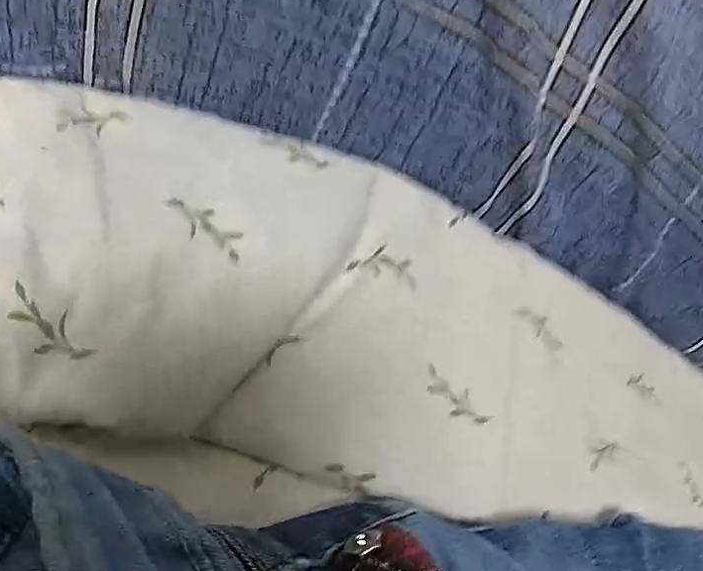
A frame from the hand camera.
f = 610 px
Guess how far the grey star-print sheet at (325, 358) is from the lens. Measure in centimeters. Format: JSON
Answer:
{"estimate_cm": null}
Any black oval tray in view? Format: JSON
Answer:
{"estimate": false}
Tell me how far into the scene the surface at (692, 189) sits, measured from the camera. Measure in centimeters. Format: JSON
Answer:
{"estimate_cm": 22.1}
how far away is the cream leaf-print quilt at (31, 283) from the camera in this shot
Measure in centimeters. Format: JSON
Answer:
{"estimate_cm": 13.7}
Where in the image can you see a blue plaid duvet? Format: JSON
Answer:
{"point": [427, 14]}
